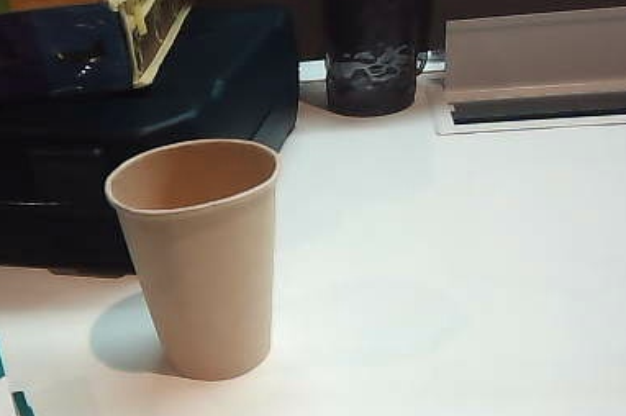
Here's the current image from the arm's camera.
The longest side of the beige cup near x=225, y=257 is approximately 11.0 cm.
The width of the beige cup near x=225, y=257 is 6.0 cm.
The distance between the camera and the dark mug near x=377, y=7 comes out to 57.1 cm.
